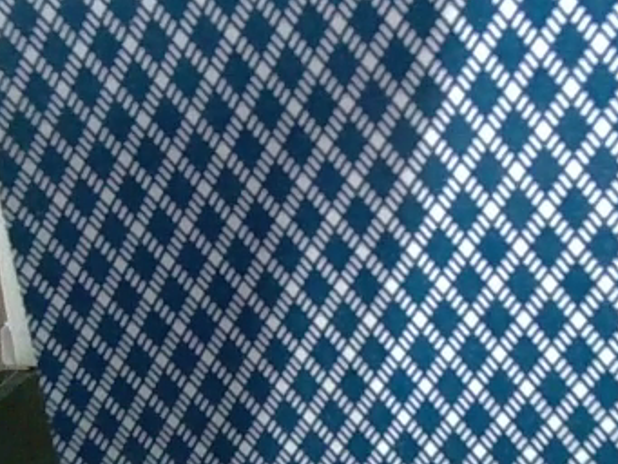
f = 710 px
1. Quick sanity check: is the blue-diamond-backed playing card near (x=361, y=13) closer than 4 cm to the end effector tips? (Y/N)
N
